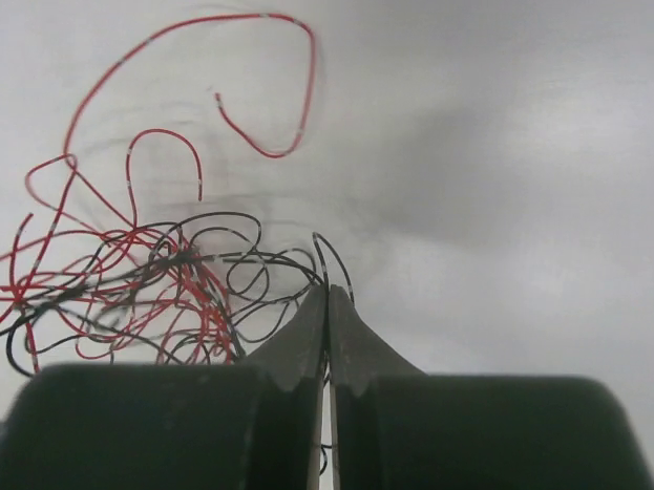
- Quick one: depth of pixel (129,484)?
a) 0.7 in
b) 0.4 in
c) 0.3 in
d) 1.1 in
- d) 1.1 in
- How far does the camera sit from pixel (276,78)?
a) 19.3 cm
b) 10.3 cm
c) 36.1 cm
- a) 19.3 cm
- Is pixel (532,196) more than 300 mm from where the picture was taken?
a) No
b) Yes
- a) No
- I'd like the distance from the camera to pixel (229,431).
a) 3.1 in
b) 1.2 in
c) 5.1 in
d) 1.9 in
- b) 1.2 in
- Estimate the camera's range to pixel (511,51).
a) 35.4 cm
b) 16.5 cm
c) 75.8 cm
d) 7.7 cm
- b) 16.5 cm
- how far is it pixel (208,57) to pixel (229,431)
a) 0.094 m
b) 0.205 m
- b) 0.205 m
